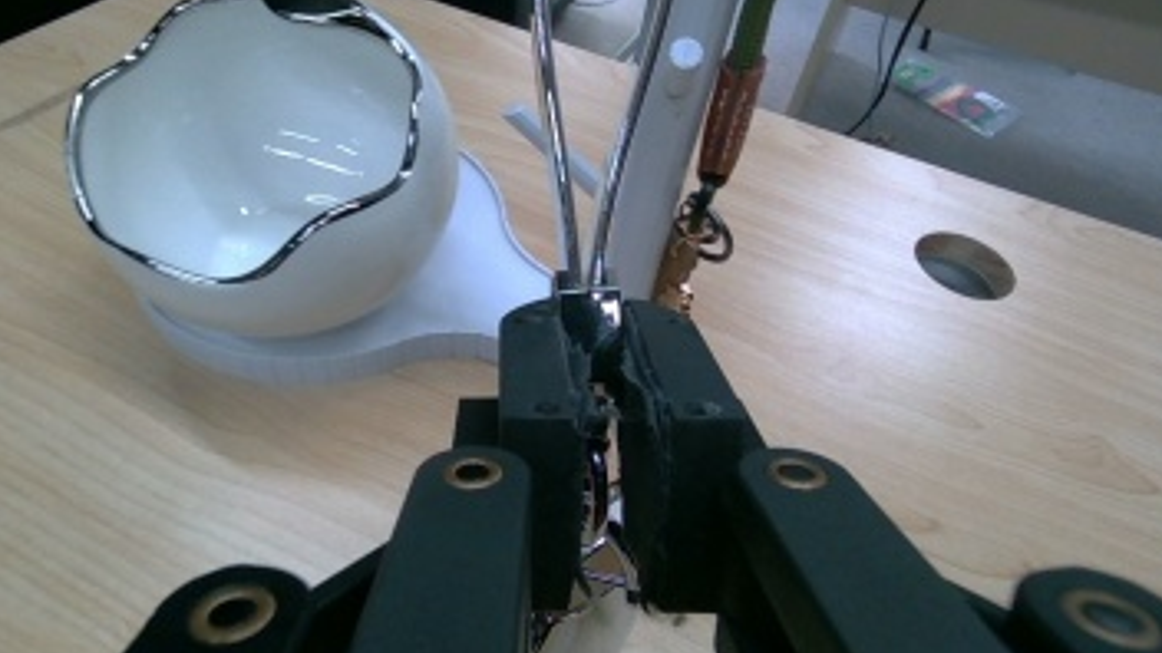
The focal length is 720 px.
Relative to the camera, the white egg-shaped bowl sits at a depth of 30.0cm.
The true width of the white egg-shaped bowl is 12.4cm.
